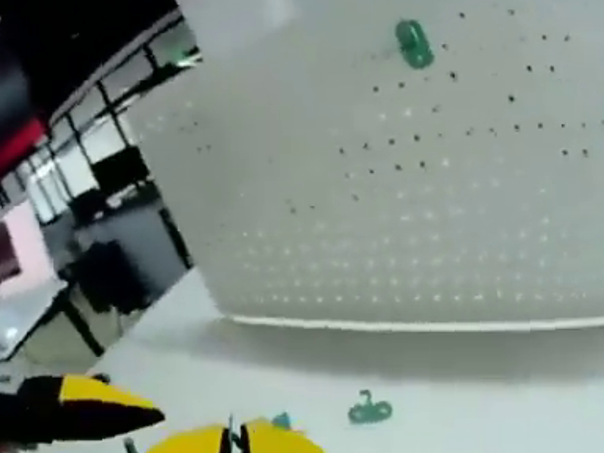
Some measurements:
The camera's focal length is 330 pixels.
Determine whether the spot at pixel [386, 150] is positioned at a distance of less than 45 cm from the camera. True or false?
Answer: true
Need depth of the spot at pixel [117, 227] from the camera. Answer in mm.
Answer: about 2296 mm
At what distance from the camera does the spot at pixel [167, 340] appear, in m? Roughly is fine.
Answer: about 0.52 m
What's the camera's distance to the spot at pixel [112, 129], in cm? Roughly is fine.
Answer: about 409 cm
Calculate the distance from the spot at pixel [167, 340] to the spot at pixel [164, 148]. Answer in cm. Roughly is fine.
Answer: about 33 cm
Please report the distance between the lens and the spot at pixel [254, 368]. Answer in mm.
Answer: about 410 mm
